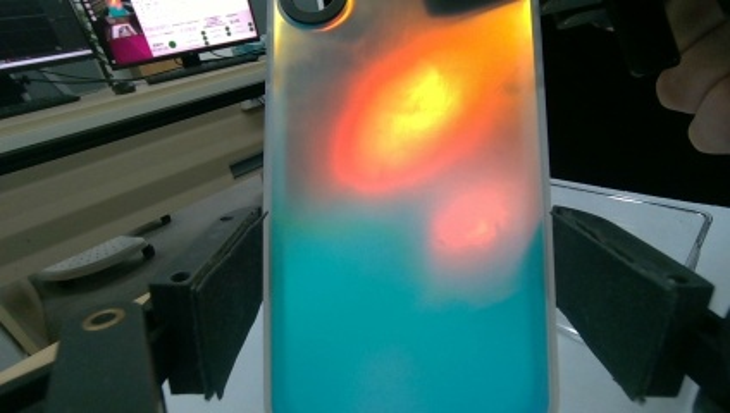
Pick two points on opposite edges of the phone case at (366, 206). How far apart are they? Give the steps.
True size ≈ 6.5 cm
Edges: (266, 206), (544, 206)
Size in pixels = 544 - 266 = 278 px
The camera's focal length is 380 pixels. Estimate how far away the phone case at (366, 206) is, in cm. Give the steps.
Distance from the camera = focal length · true size / size in pixels = 380 · 6.5 / 278 = 8.9 cm
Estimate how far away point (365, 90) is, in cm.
9.2
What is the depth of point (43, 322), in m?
1.38
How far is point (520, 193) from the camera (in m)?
0.09
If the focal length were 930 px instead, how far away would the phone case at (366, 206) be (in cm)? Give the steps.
Distance from the camera = focal length · true size / size in pixels = 930 · 6.5 / 278 = 21.7 cm
